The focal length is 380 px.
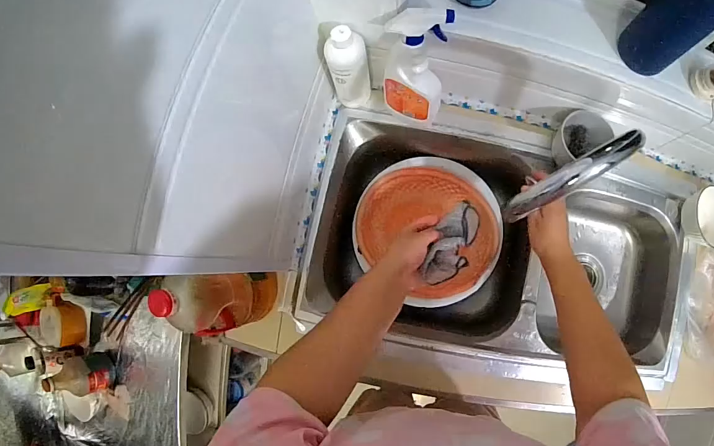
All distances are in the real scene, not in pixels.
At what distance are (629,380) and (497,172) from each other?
49.6cm

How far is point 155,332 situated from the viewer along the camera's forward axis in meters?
0.732

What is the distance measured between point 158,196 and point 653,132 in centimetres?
78.4

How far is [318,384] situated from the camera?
0.431 m

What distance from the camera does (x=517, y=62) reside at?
1.652ft

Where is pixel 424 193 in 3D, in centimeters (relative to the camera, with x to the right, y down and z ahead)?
(13.5, -5.9, 75.4)

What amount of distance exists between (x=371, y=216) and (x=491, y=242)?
24.8cm

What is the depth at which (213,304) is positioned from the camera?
0.508 meters

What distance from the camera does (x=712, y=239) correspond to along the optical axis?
526 mm

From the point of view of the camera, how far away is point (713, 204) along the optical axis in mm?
516

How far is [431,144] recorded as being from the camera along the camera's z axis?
0.731 m

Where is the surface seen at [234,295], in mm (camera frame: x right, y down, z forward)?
(-184, 103, 535)

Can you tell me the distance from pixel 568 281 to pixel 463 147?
372 millimetres

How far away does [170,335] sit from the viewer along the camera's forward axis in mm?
721

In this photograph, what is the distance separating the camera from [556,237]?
48.0 cm

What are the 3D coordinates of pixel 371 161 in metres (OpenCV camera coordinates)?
(0.027, -0.121, 0.753)
